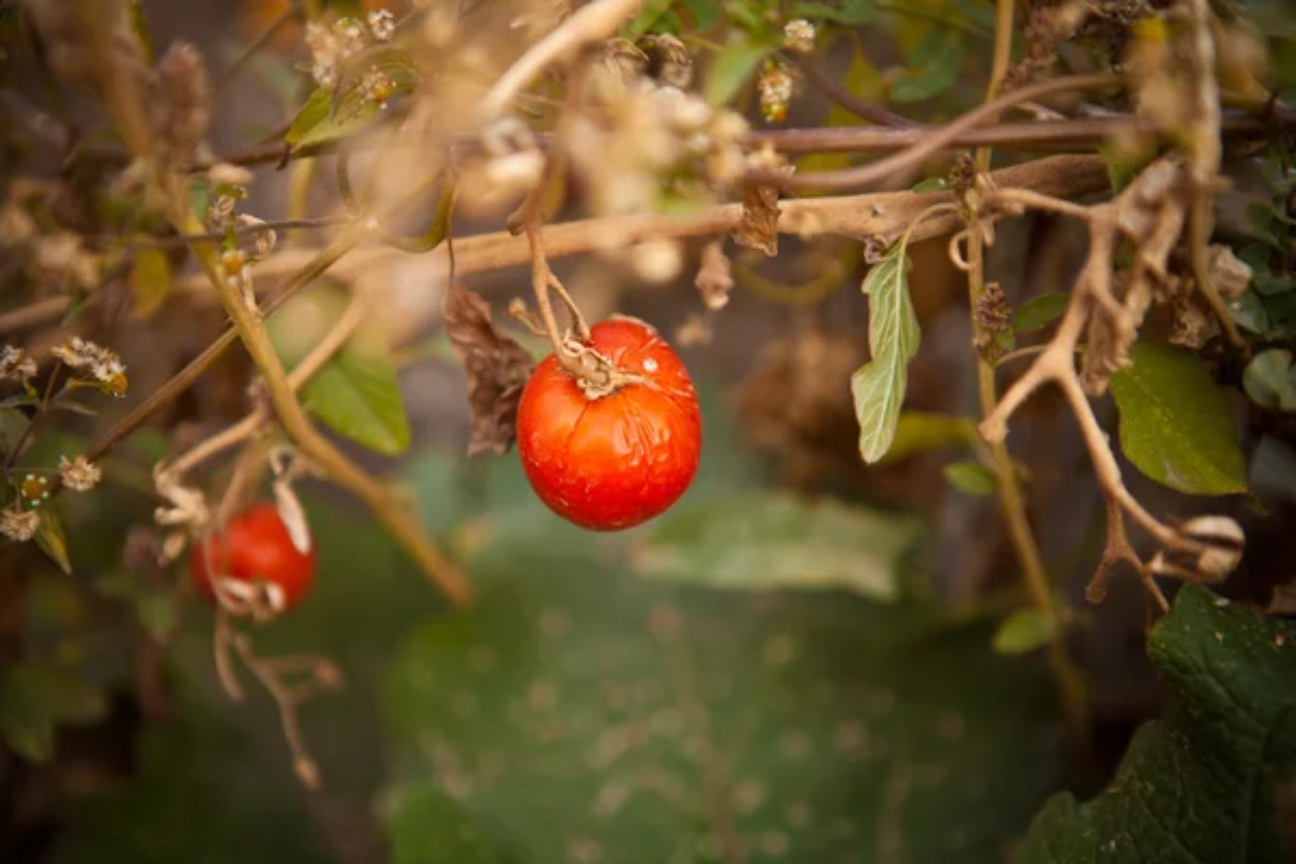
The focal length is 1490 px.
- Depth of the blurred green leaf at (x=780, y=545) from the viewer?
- The camera is 35.4 cm from the blurred green leaf at (x=780, y=545).
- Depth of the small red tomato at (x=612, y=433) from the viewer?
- The camera is 22.6 cm from the small red tomato at (x=612, y=433).
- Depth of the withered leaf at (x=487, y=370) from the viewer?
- The camera is 25.2 cm from the withered leaf at (x=487, y=370).
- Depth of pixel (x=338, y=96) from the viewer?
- The camera is 23.1 cm from pixel (x=338, y=96).
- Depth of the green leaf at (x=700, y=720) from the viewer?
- The camera is 36.7 cm from the green leaf at (x=700, y=720).
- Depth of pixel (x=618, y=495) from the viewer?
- The camera is 22.8 cm from pixel (x=618, y=495).
